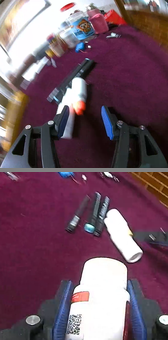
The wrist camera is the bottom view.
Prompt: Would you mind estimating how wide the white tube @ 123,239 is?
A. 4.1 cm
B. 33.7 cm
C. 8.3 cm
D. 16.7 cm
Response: A

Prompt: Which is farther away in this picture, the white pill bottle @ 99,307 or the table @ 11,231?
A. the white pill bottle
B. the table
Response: B

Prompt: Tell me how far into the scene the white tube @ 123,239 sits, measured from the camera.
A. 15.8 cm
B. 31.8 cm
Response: B

